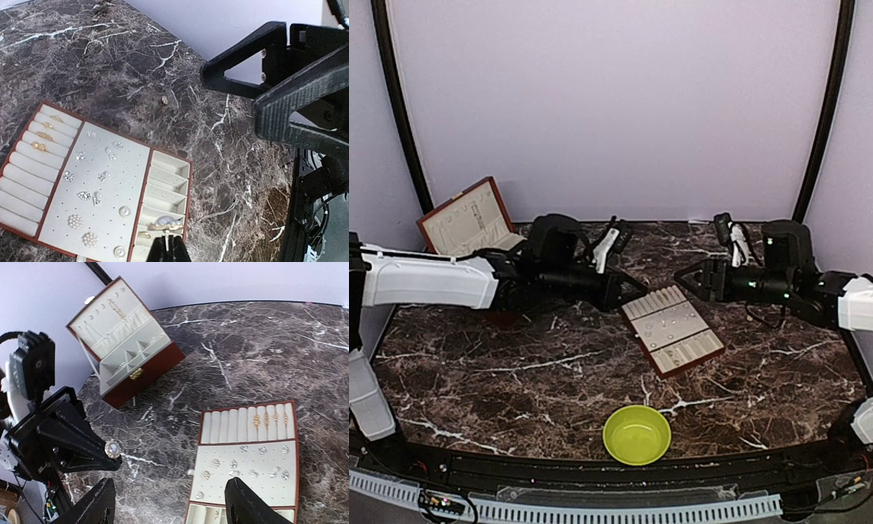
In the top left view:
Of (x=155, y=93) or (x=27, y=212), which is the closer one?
(x=27, y=212)

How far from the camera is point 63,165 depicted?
0.679ft

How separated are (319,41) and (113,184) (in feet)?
0.74

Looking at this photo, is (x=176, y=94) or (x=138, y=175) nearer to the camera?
(x=138, y=175)

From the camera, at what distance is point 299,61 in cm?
14.4

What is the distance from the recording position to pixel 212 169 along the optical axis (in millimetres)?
336

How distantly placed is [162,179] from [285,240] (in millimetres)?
264

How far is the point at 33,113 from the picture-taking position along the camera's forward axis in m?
0.24

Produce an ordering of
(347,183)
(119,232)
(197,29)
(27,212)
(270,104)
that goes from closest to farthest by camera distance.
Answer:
(270,104), (27,212), (119,232), (347,183), (197,29)

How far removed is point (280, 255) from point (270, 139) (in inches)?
13.25

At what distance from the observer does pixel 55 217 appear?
17.5 cm

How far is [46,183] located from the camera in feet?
0.62

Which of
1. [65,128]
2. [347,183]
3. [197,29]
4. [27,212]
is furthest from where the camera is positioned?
[197,29]

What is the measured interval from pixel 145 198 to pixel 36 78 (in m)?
0.23

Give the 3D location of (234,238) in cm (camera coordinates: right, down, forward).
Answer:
(8.9, 15.5, 28.4)

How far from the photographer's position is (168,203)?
24.8 centimetres

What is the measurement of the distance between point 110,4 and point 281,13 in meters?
0.43

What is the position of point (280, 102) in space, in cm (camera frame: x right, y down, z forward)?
(4.0, -1.0, 7.5)

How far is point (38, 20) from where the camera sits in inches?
13.01

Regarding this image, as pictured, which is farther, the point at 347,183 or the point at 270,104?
the point at 347,183

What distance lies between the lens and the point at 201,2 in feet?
1.69

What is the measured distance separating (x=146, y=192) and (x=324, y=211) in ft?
1.42

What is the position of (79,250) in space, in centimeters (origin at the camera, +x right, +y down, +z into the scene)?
(-8.7, 11.2, 16.8)
